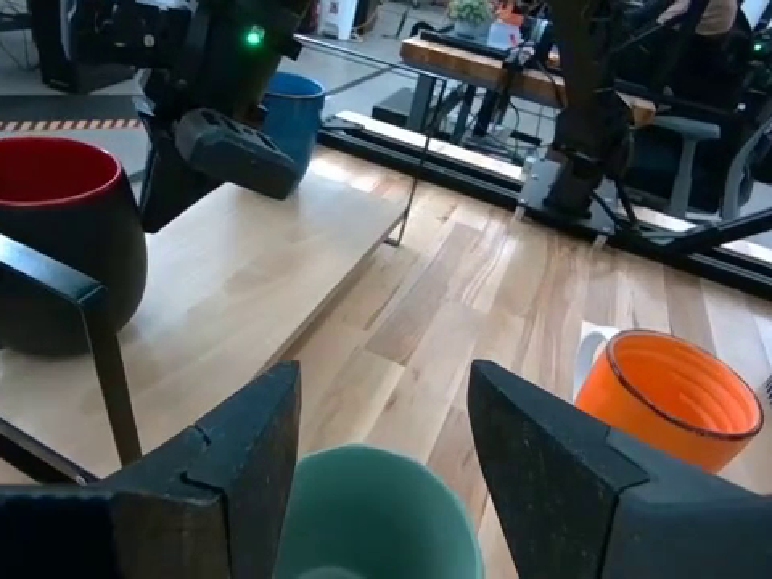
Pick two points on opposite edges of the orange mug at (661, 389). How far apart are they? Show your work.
Real size ≈ 12.7 cm
Edges: (580, 349), (754, 436)
Apparent size = √((754 − 580)² + (436 − 349)²) = 195 px
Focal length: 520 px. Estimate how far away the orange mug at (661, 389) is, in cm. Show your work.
Depth = focal length × real size ÷ apparent size = 520 × 12.7 ÷ 195 = 33.9 cm
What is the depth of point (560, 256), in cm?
62.6
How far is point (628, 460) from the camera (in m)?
0.065
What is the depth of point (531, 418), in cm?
7.9
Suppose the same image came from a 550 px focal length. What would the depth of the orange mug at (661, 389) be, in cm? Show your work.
Depth = focal length × real size ÷ apparent size = 550 × 12.7 ÷ 195 = 35.8 cm
